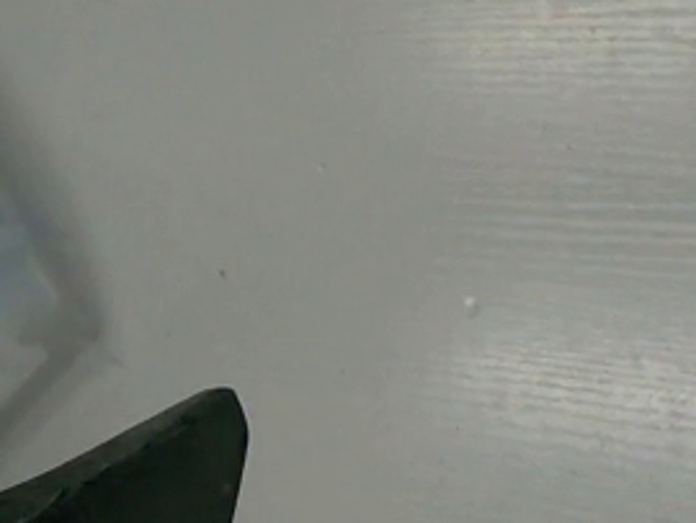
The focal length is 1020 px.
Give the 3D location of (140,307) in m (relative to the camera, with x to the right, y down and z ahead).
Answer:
(-0.079, 0.018, 0.413)

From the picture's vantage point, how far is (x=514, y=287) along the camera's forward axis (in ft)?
0.976

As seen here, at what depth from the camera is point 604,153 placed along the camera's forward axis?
0.272 metres

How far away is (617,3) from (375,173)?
3.82 inches

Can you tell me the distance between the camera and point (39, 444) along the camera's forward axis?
0.472 metres

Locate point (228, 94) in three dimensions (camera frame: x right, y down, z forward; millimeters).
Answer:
(-40, -58, 363)

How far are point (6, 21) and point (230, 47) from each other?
0.128m

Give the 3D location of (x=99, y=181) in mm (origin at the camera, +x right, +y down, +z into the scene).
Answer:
(-95, -31, 416)

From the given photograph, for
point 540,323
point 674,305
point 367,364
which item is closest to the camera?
point 674,305

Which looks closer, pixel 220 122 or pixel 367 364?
pixel 367 364

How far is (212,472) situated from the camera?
14.3cm

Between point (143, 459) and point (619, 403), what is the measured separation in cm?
19.0

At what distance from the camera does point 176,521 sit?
0.129 metres

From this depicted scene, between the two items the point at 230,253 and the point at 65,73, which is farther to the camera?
the point at 65,73

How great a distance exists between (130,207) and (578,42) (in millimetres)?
201

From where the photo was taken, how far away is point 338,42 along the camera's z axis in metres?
0.327

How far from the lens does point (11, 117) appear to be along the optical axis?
44.7cm

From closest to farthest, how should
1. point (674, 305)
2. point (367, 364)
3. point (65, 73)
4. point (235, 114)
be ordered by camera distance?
point (674, 305) → point (367, 364) → point (235, 114) → point (65, 73)

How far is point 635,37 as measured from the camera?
0.856ft

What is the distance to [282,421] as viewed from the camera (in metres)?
0.371

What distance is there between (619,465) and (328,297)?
4.53 inches

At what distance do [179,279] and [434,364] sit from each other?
11.8 centimetres
